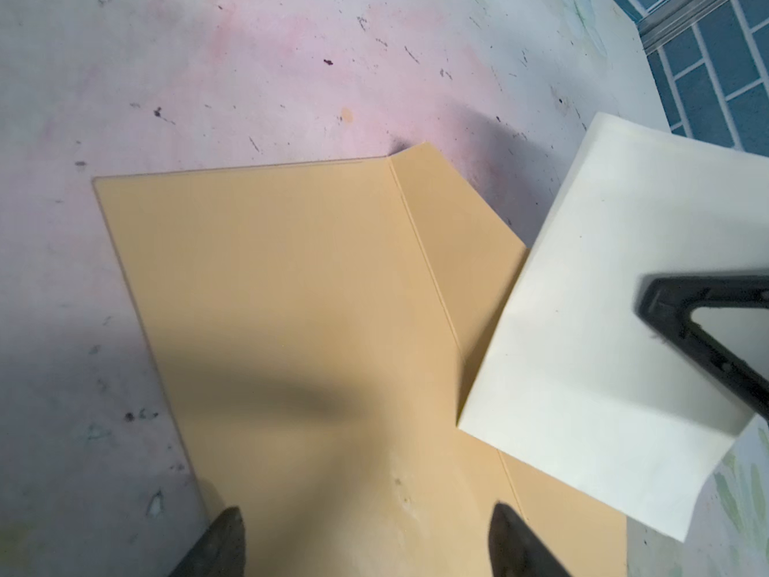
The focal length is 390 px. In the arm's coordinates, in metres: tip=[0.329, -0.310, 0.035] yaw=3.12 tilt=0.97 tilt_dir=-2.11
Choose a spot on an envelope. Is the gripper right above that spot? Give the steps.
Envelope: at (323, 282)
Where the gripper would land: (312, 512)
Offset right in the picture ≈ 0.002 m
Offset up in the picture ≈ 0.066 m
Picture right, in the arm's axes = (cos(yaw), sin(yaw)) = (cos(3.12), sin(3.12)) = (-1.000, 0.022)
Picture up, in the arm's axes = (-sin(yaw), cos(yaw)) = (-0.022, -1.000)
Move = offset right * picture right + offset up * picture up = 0.002 * (-1.000, 0.022) + 0.066 * (-0.022, -1.000) = (-0.003, -0.066) m
Goal = tip + move = (0.329, -0.310) + (-0.003, -0.066) = (0.326, -0.376) m
Distance to move = sqrt((-0.003)^2 + (-0.066)^2) = 0.066 m
Lined up (within 0.02 m)? 0.066 >= 0.02, so no
